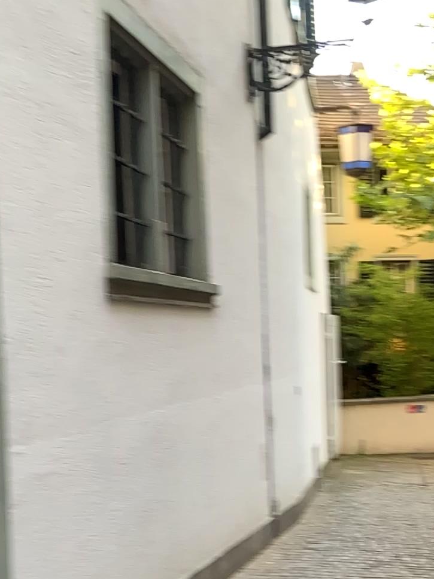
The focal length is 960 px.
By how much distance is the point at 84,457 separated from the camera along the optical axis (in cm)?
422

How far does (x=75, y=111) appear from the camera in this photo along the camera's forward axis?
435 centimetres

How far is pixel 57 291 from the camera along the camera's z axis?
406cm

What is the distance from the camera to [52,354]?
398cm
